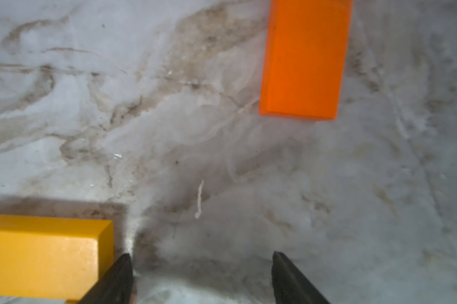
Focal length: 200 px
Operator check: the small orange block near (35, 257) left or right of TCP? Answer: left
